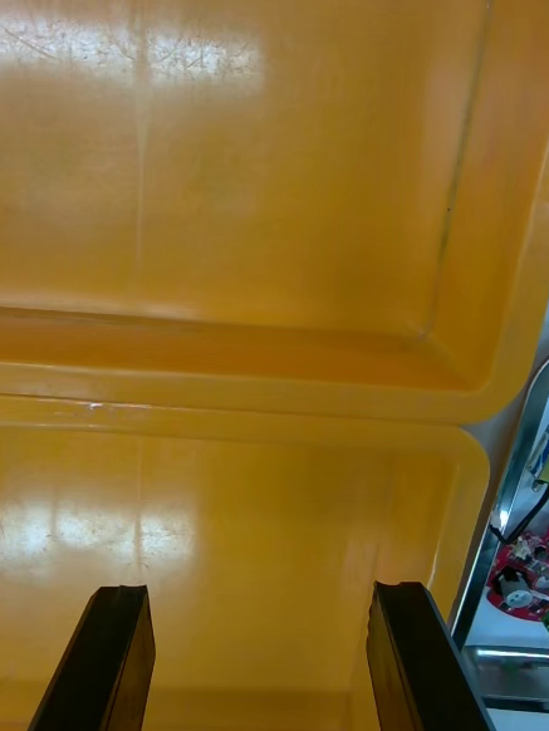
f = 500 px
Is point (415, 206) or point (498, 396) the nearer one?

Point (498, 396), I think.

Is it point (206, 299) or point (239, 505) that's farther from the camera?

It would be point (239, 505).

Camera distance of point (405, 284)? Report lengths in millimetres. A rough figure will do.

About 256 mm from the camera.

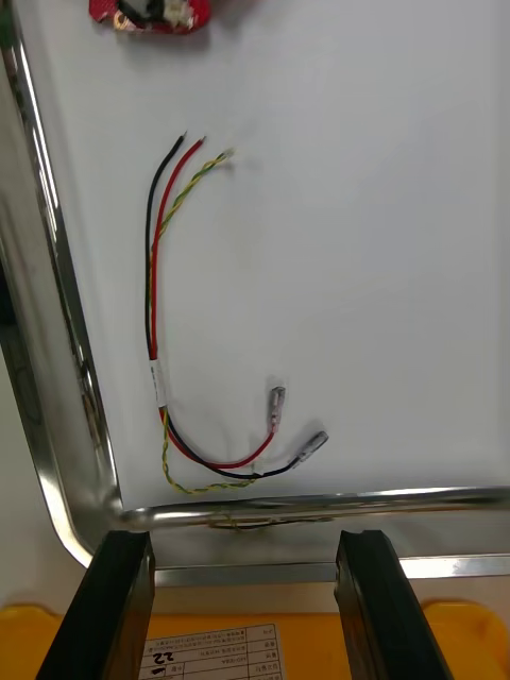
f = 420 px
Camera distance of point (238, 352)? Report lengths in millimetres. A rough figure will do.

About 192 mm from the camera.

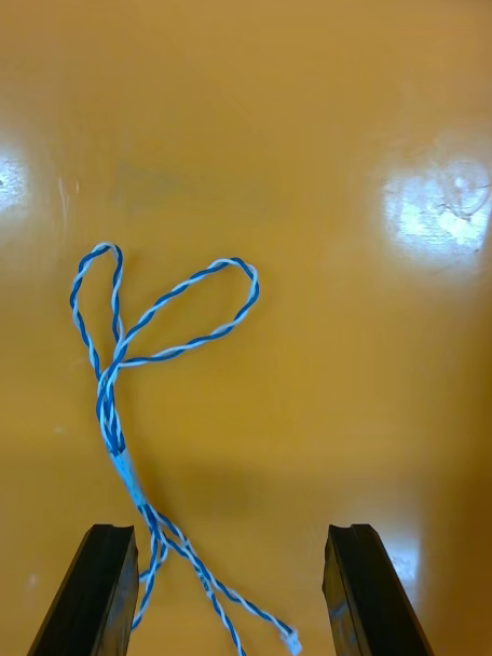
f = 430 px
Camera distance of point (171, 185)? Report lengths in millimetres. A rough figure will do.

About 127 mm from the camera.

